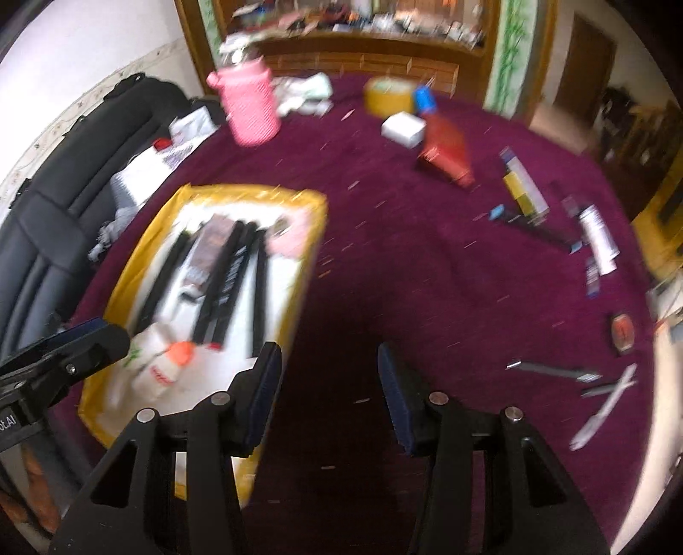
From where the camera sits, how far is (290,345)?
219 mm

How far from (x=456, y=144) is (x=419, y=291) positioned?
248 mm

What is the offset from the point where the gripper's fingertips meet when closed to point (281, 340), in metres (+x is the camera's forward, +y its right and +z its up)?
(0.056, -0.035, -0.006)

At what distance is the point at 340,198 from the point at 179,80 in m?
1.507

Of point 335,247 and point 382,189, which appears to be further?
point 382,189

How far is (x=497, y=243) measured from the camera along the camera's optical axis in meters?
0.257

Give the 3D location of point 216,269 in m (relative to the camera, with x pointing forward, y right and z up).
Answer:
(0.247, -0.112, 0.012)

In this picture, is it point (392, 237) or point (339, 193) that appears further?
point (339, 193)

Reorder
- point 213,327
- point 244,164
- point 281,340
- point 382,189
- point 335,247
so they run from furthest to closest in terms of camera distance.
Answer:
1. point 244,164
2. point 382,189
3. point 335,247
4. point 213,327
5. point 281,340

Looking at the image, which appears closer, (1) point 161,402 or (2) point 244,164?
(1) point 161,402

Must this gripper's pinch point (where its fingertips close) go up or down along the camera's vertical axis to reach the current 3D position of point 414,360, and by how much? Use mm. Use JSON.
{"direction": "down", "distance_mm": 30}

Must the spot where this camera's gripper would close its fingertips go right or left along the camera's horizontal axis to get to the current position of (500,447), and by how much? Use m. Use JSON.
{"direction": "right", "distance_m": 0.051}

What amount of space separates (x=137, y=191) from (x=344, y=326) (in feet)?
3.235

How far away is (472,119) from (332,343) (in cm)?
51.7

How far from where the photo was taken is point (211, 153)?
381 millimetres

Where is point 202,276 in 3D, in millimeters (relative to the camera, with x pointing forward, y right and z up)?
(240, -124, 4)

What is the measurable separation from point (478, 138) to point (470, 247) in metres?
0.272

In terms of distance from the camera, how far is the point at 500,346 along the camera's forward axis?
0.203m

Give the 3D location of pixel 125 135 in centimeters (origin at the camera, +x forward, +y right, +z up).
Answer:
(76.3, -88.8, 63.5)

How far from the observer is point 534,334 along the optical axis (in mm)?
202

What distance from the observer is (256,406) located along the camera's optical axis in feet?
0.250

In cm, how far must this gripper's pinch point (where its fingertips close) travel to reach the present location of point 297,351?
9.4

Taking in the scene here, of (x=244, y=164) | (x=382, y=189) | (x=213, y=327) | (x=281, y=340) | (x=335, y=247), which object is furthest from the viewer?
(x=244, y=164)

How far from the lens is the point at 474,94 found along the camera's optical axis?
77.7cm

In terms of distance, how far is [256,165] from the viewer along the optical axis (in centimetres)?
34.8

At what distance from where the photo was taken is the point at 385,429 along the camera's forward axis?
18.0 centimetres

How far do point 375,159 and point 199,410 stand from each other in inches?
14.00
